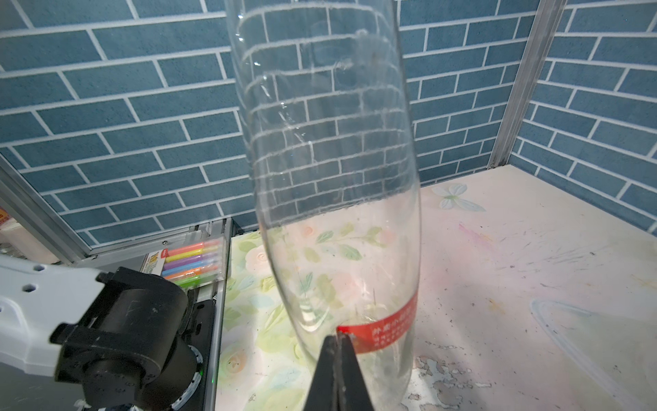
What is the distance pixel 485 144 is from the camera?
63.9 cm

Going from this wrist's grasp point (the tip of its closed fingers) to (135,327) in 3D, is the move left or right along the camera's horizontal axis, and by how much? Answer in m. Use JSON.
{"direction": "left", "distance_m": 0.164}

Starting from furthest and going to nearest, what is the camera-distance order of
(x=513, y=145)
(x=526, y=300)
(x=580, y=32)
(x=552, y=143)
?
(x=513, y=145) > (x=552, y=143) > (x=580, y=32) > (x=526, y=300)

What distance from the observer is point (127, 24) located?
0.327 meters

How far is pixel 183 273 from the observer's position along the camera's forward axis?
1.276ft

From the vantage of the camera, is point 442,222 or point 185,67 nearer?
point 185,67

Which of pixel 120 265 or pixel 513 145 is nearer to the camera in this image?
pixel 120 265

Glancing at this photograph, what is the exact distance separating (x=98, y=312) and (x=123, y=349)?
0.040 m

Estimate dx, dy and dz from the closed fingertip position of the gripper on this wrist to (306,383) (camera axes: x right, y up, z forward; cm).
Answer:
(-3.1, -13.6, 17.6)

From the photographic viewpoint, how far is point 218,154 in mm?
445

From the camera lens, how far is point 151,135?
401 millimetres

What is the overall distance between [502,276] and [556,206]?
251mm

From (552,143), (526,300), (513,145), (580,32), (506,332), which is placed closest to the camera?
(506,332)

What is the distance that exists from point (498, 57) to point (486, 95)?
0.245ft

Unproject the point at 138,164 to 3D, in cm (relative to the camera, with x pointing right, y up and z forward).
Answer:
(-35.2, 8.3, 41.9)

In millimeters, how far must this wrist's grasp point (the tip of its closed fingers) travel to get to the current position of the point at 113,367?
198

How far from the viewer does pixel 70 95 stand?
348mm

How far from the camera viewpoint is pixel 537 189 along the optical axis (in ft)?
1.716

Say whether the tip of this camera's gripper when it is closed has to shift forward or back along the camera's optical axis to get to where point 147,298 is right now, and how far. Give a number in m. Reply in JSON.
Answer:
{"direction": "forward", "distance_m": 0.114}

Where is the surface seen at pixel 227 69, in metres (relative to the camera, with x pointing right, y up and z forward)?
(-0.172, 0.221, 0.379)

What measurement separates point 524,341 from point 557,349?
0.035m

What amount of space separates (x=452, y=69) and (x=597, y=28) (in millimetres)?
248

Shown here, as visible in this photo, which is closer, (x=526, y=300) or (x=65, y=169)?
(x=526, y=300)

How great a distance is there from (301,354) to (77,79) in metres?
0.490

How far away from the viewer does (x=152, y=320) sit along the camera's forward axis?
20.2 centimetres

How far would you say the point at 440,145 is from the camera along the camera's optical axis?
1.962 feet

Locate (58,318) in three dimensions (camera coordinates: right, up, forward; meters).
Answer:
(-0.201, -0.072, 0.169)
